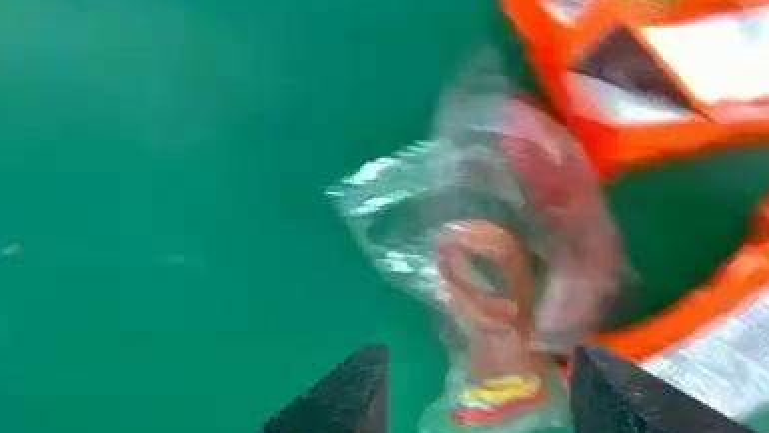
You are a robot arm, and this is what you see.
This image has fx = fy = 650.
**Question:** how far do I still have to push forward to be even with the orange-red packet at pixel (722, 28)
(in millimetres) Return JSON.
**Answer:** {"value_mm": 37}

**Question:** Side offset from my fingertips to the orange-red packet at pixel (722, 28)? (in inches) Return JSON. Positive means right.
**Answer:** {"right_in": 1.8}

